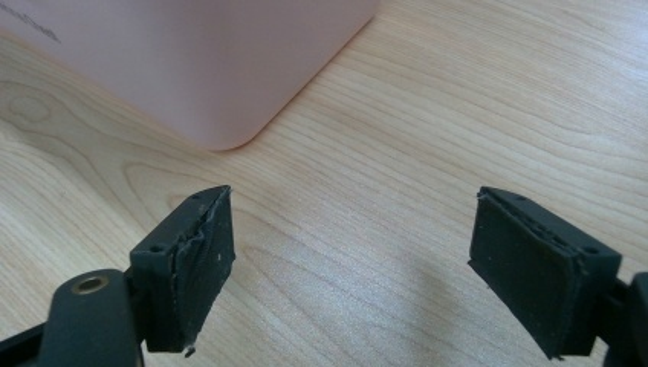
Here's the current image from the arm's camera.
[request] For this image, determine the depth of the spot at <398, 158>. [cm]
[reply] 14.9 cm.
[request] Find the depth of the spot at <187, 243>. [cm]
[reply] 6.6 cm.
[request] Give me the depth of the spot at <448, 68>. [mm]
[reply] 178 mm.
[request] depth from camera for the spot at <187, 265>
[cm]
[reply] 6.6 cm.
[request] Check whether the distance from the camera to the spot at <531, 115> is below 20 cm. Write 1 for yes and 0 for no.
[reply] 1
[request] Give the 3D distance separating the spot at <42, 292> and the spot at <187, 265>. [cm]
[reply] 9.5 cm.
